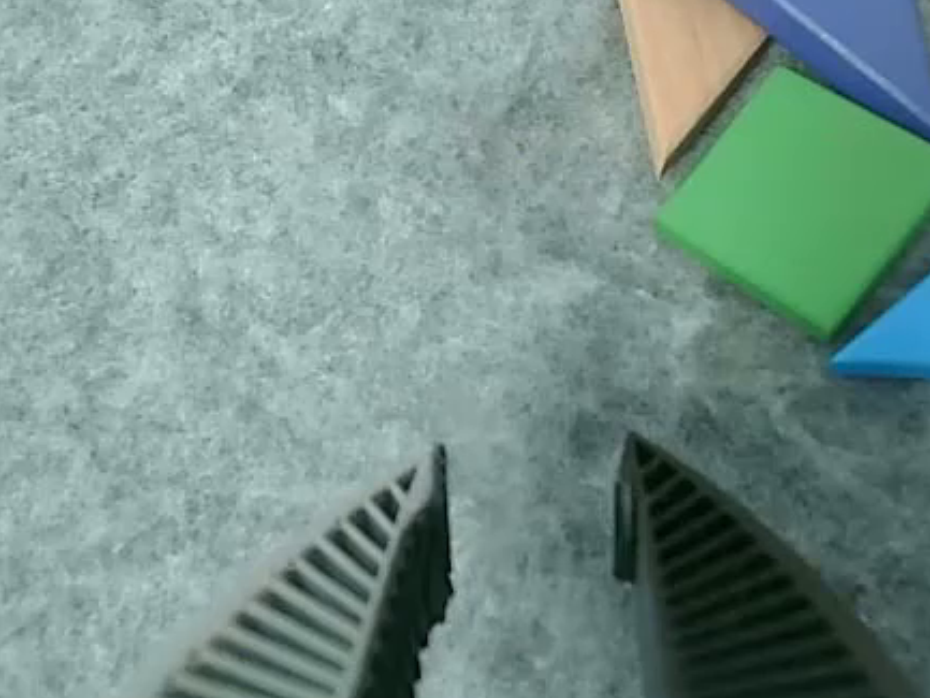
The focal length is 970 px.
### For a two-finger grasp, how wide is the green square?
Around 3.3 centimeters, I'd say.

